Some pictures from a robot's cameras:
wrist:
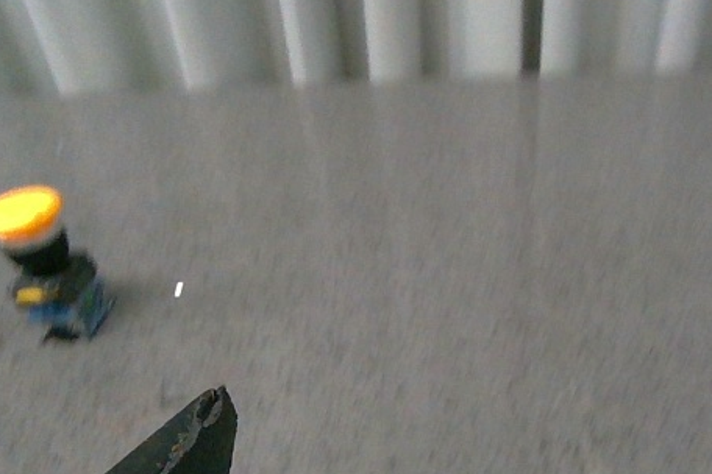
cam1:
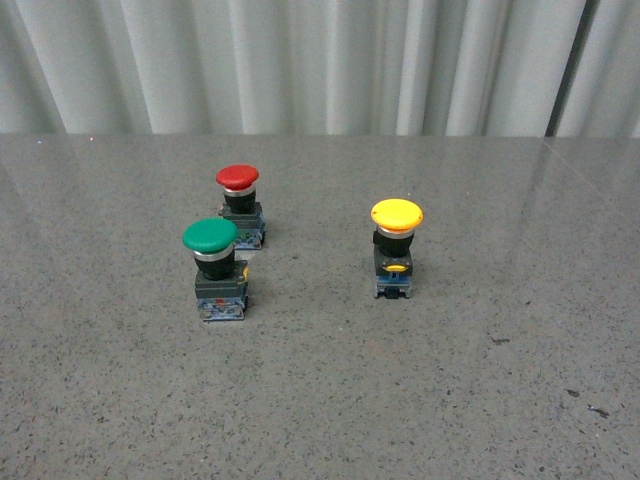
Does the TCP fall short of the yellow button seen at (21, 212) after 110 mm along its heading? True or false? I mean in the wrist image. True.
